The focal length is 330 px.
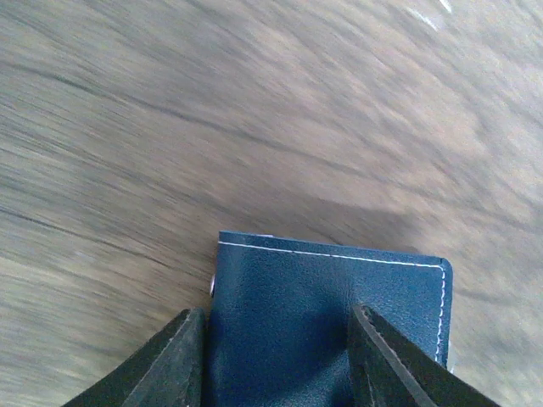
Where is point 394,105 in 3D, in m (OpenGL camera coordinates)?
(0.043, 0.036, -0.118)

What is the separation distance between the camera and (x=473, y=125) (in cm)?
12.8

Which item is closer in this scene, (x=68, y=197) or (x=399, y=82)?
(x=68, y=197)

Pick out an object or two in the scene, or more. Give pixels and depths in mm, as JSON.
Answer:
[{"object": "card holder", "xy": [339, 281], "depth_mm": 94}]

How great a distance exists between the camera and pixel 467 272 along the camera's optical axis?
0.126 meters

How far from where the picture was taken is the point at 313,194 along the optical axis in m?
0.109

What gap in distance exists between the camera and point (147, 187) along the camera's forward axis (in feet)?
0.311

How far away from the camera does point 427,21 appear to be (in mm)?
123

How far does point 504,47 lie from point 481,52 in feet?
0.040

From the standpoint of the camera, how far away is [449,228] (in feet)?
0.407

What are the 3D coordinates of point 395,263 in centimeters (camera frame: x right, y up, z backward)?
(3.6, -1.7, -9.8)

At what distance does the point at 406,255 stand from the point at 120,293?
0.274ft

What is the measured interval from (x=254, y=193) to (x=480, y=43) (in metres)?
0.110

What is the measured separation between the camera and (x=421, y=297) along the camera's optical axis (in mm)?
98

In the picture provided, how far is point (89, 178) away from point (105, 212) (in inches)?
0.40

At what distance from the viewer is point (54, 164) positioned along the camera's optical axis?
0.290ft

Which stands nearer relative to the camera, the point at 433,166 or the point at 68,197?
the point at 68,197
